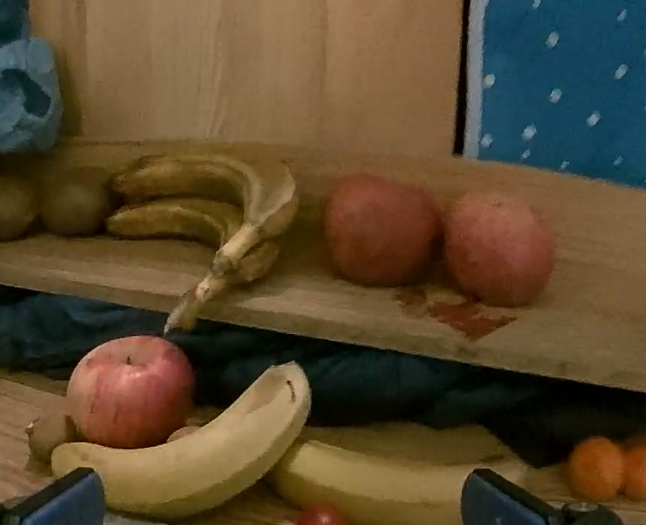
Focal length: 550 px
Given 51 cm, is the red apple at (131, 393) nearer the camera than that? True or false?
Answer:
true
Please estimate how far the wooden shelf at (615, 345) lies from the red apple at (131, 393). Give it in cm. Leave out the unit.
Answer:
24.7
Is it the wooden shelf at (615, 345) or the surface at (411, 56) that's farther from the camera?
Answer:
surface at (411, 56)
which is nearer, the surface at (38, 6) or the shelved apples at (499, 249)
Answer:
shelved apples at (499, 249)
